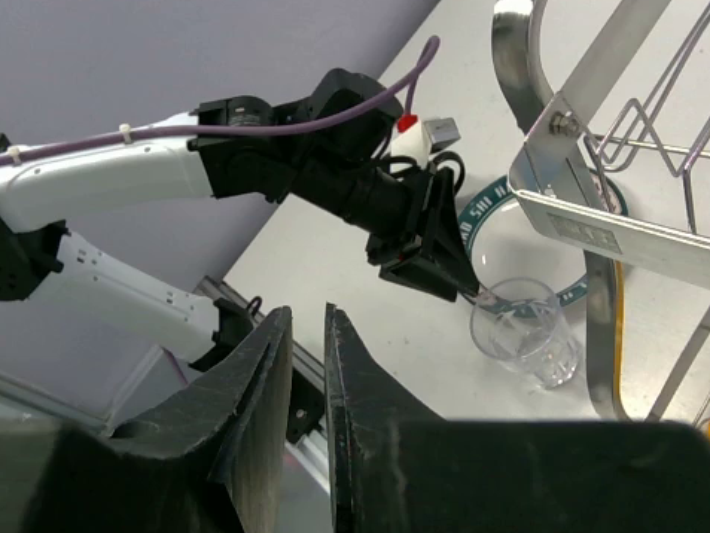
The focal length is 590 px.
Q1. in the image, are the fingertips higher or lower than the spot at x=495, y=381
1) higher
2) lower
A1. 1

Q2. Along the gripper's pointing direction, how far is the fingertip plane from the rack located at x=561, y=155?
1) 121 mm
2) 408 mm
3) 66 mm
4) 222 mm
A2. 1

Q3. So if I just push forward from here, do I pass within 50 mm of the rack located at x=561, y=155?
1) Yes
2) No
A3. 2

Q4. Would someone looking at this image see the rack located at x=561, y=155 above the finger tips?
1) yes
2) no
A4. 1

